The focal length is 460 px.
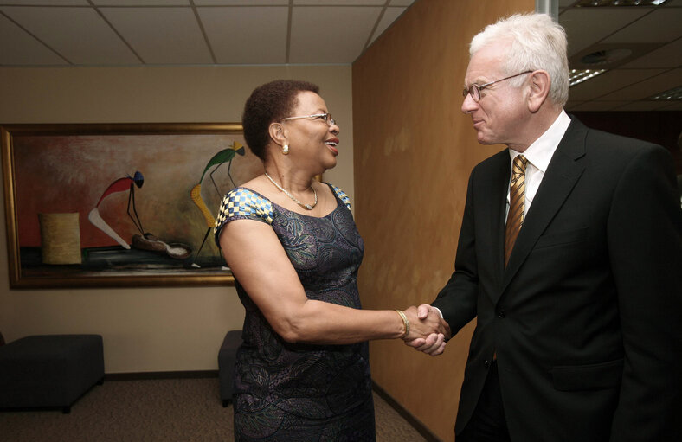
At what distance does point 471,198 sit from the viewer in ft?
5.07

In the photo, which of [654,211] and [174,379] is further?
[174,379]

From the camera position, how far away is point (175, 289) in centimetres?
449

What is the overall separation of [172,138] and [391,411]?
3.16m

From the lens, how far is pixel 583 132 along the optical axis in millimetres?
1206

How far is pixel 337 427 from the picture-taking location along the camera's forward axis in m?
1.44

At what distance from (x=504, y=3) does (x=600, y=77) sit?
72 centimetres

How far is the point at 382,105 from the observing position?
148 inches

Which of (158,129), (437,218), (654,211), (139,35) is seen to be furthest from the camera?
(158,129)

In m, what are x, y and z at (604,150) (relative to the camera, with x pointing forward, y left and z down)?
(1.12, -0.64, -0.17)

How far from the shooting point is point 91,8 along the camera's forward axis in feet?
10.2

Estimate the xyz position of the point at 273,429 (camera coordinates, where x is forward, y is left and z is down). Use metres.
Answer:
(1.37, 0.20, 0.62)

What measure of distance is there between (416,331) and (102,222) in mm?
3841

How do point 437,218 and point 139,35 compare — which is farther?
point 139,35

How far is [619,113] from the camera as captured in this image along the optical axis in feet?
5.88

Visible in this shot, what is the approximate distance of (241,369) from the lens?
145cm

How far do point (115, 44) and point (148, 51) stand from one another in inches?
10.5

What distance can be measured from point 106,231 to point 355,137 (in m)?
2.55

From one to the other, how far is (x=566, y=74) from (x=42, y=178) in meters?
4.63

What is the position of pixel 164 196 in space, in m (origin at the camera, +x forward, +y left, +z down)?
(4.42, 1.70, -0.23)

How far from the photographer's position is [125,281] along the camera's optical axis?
14.5 ft

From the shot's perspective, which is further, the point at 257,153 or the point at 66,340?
the point at 66,340

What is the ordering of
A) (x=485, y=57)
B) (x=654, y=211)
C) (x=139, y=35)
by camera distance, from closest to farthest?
(x=654, y=211) < (x=485, y=57) < (x=139, y=35)
